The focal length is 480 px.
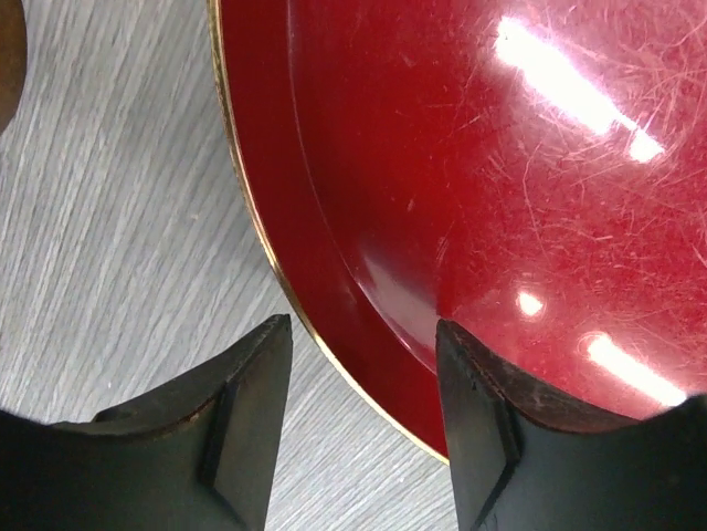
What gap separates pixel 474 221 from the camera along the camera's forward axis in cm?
13.6

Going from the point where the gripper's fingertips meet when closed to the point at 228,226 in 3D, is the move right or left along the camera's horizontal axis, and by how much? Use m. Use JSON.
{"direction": "left", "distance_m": 0.043}

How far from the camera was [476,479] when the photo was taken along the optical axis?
0.09m

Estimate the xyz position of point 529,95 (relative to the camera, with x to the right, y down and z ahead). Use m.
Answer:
(0.045, -0.043, 0.119)

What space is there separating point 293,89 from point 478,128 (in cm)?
5.0

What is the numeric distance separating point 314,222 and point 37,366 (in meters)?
0.14

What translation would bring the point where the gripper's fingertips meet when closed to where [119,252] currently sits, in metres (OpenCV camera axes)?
(-0.082, -0.023, 0.016)

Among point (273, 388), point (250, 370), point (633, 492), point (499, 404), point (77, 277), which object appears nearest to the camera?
point (633, 492)

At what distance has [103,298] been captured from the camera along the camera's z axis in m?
0.18

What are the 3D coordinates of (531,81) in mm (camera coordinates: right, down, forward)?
(45, -46, 118)

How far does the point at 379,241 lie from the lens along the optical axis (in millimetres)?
144

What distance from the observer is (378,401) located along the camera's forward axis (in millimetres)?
148

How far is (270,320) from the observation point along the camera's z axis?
0.452 feet

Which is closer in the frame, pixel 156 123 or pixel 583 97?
pixel 583 97

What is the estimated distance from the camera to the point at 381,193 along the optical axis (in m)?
0.14

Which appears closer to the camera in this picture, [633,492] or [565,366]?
[633,492]

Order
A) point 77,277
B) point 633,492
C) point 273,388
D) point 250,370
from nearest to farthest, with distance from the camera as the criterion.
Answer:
1. point 633,492
2. point 250,370
3. point 273,388
4. point 77,277

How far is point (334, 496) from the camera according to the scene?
21.6 centimetres

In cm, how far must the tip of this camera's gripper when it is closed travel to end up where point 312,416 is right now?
6.3

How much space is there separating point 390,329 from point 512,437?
9.0 cm

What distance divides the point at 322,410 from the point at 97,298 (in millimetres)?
94

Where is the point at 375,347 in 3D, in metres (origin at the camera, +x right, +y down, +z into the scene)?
(0.007, 0.026, 0.152)

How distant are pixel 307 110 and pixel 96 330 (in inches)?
4.80

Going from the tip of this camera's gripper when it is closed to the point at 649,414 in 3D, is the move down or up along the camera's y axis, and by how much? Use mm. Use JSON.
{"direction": "down", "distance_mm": 30}

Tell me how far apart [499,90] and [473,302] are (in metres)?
0.06

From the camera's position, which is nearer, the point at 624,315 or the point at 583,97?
the point at 583,97

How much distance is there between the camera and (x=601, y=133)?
0.12m
